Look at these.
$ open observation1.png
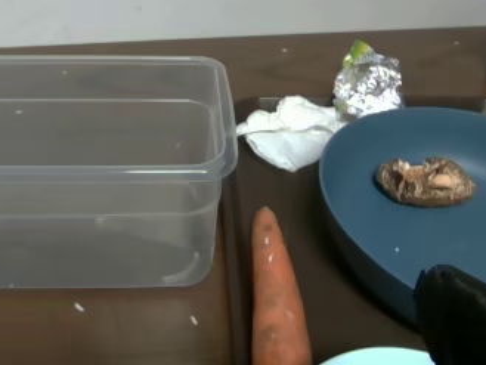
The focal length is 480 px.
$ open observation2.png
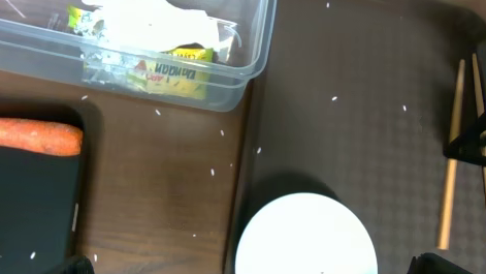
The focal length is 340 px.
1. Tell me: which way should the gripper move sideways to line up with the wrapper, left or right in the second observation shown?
left
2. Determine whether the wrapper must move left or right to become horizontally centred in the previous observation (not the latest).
left
